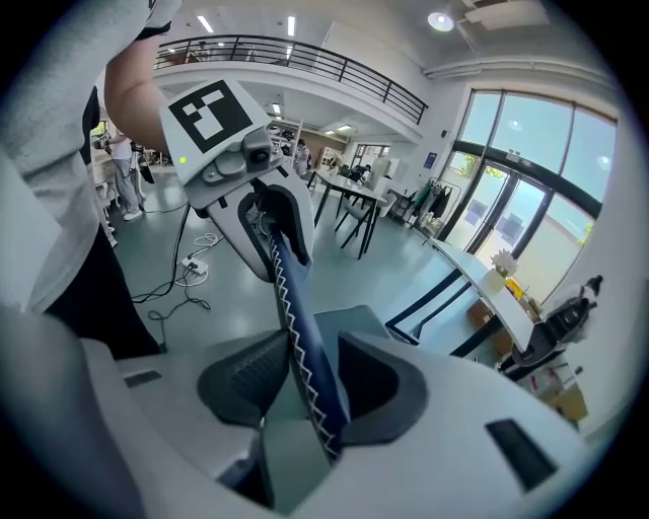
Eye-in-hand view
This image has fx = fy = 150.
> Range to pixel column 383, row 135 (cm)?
That's 432.3 centimeters.
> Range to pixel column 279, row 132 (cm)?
That's 314.8 centimeters.
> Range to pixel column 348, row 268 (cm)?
That's 165.4 centimeters.
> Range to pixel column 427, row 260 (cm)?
That's 259.0 centimeters.
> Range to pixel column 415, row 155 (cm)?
That's 357.0 centimeters.
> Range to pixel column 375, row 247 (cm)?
That's 227.0 centimeters.
